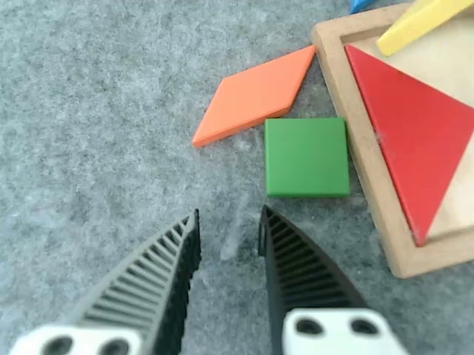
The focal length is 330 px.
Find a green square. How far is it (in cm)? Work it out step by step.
Position in the image: (307, 157)
Edge pixels: (264, 158), (348, 157)
Apparent size = √((348 − 264)² + (158 − 157)²) = 84 px
True size ≈ 3.6 cm
Distance = focal length × true size ÷ apparent size = 330 × 3.6 ÷ 84 = 14.1 cm
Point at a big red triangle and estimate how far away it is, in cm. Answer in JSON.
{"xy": [415, 133], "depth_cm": 14.8}
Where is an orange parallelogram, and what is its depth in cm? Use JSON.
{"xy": [255, 95], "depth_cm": 15.6}
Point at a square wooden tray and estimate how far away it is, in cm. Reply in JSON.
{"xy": [364, 148], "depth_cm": 14.7}
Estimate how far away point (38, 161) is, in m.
0.16
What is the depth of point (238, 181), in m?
0.15
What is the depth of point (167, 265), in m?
0.10
